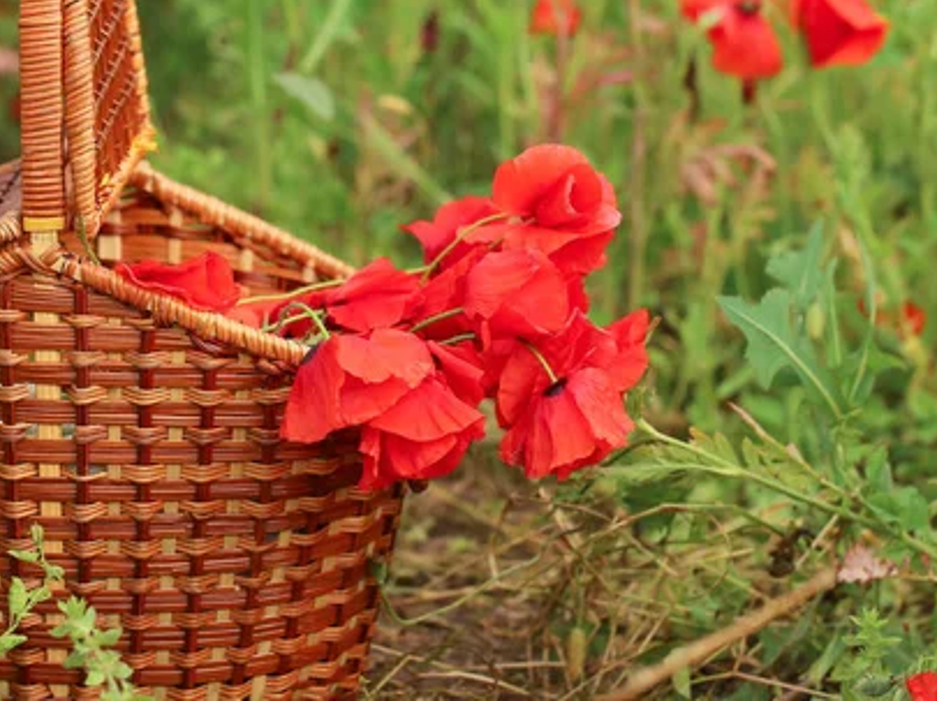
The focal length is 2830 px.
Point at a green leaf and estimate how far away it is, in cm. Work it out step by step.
Position in the image: (776, 341)
Edge pixels: (736, 297), (834, 410)
Apparent size = sqrt((834 - 736)^2 + (410 - 297)^2) = 150 px
Physical size ≈ 6.1 cm
Depth = focal length * physical size / apparent size = 2830 * 6.1 / 150 = 115.1 cm
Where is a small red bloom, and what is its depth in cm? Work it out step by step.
Position in the image: (567, 394)
Edge pixels: (503, 459), (646, 313)
Apparent size = sqrt((646 - 503)^2 + (459 - 313)^2) = 204 px
Physical size ≈ 7.5 cm
Depth = focal length * physical size / apparent size = 2830 * 7.5 / 204 = 104.0 cm
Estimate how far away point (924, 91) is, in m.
1.533
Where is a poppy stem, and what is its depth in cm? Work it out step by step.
Position in the image: (290, 294)
Edge pixels: (239, 304), (341, 283)
Apparent size = sqrt((341 - 239)^2 + (304 - 283)^2) = 104 px
Physical size ≈ 4.0 cm
Depth = focal length * physical size / apparent size = 2830 * 4.0 / 104 = 108.8 cm
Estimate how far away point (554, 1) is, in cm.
144.8
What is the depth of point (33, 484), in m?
1.042
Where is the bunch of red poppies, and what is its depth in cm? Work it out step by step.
Position in the image: (461, 331)
Edge pixels: (119, 271), (642, 313)
Apparent size = sqrt((642 - 119)^2 + (313 - 271)^2) = 525 px
Physical size ≈ 19.4 cm
Depth = focal length * physical size / apparent size = 2830 * 19.4 / 525 = 104.6 cm
